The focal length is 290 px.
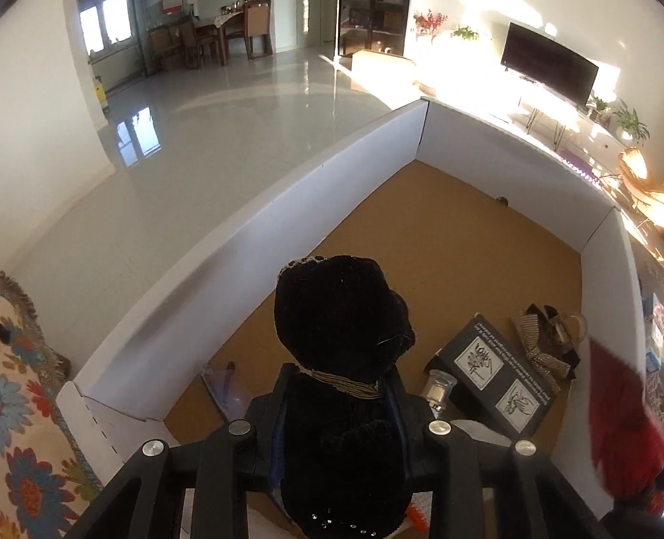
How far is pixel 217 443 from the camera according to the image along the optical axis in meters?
0.070

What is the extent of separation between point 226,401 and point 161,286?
0.343 ft

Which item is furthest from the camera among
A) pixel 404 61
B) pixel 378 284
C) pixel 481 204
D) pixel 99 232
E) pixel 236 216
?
pixel 404 61

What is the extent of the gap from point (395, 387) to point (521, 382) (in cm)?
15.0

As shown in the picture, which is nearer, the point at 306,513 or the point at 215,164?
the point at 306,513

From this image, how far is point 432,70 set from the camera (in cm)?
227.0

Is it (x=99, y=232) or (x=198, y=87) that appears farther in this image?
(x=198, y=87)

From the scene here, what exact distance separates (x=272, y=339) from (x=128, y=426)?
137 mm

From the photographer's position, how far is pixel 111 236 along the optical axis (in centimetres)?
112.5

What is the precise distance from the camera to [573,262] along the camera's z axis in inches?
11.97

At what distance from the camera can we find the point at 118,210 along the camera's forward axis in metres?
1.242

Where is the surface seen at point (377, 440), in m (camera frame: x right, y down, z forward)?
(0.015, 0.054, 0.080)

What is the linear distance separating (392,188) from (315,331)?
0.984 feet

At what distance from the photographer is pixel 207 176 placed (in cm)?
139.9

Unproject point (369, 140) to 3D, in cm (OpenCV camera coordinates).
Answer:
(3.6, -12.8, 26.7)

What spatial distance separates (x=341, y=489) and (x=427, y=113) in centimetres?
41.9

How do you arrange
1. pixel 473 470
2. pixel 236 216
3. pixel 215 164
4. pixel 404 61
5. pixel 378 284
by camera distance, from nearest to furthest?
pixel 473 470 < pixel 378 284 < pixel 236 216 < pixel 215 164 < pixel 404 61

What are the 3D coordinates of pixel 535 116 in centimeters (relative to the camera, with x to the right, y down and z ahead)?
(180.9, -144.6, 190.0)

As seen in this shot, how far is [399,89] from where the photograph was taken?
2.331m

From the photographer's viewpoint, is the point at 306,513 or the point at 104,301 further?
the point at 104,301

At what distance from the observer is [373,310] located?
99 millimetres

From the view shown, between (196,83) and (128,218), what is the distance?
236.8 centimetres

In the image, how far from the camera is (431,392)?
0.570ft
